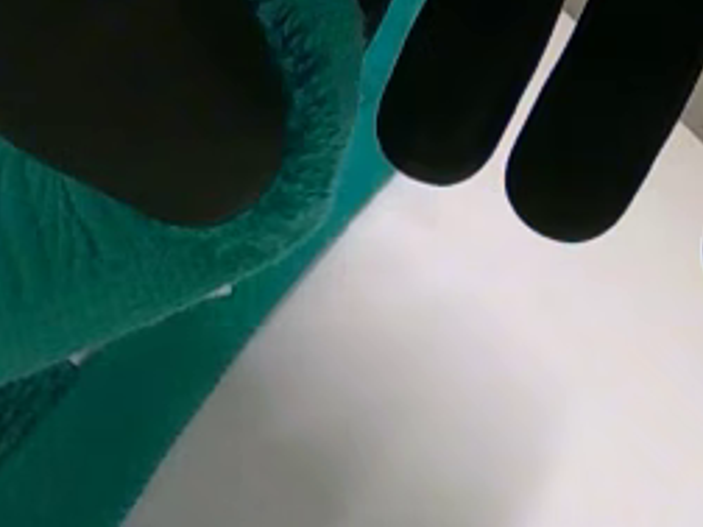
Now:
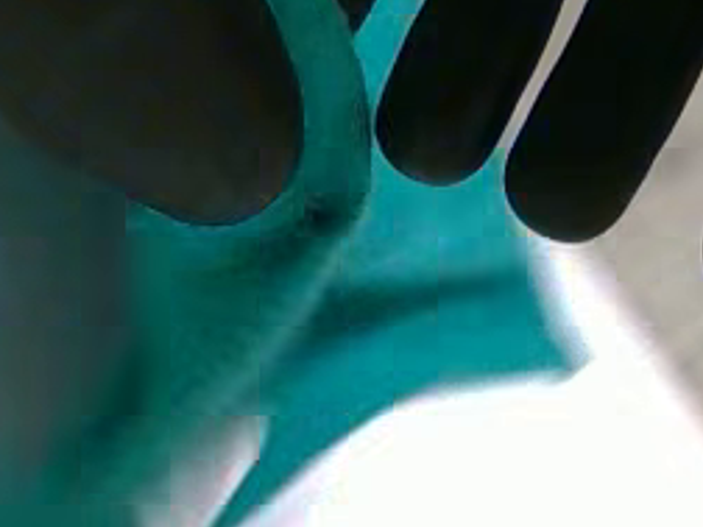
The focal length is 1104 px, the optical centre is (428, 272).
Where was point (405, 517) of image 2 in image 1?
[618, 374]
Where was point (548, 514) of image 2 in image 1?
out of view
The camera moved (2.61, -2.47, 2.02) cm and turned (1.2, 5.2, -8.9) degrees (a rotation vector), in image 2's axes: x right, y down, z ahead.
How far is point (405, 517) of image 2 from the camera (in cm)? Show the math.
Match in image 1: (618, 374)
Lens distortion: small
With the camera's turn undone = (618, 374) rotated by (-1.2, -5.2, 8.9) degrees = (497, 416)
Parallax in y = 416 − 517 = -101 px
Pixels from centre = 416 − 272 = 144 px
Depth = (focal length × move down − pixels from centre × move ahead) / parallax = (1104 × (-2.47) − 144 × 2.02) / (-101) = (-2726.88 − 290.88) / (-101) = -3017.76 / (-101) = 29.9 cm
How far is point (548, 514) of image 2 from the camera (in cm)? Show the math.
Match in image 1: out of view, so can't triangulate
Estimated depth ≈ 37.0 cm
